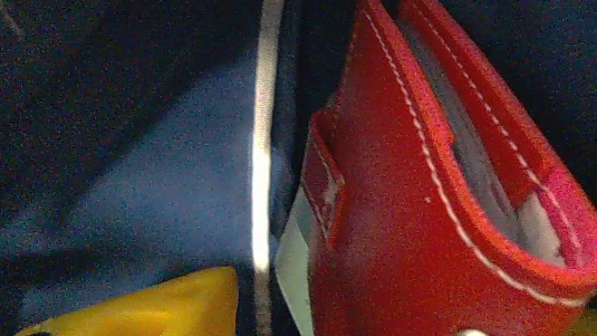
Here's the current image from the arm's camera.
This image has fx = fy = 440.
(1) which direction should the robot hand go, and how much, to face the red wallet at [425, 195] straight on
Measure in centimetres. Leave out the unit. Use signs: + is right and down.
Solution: [+1.2, -3.7]
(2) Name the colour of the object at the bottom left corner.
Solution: It is yellow.
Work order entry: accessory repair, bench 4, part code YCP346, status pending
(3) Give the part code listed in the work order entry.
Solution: The part code is YCP346.
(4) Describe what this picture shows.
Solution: A red, wallet-like item with pale stitching stands partly open against dark blue material with a whitish strip running down it, and something yellow pokes in at the bottom left.
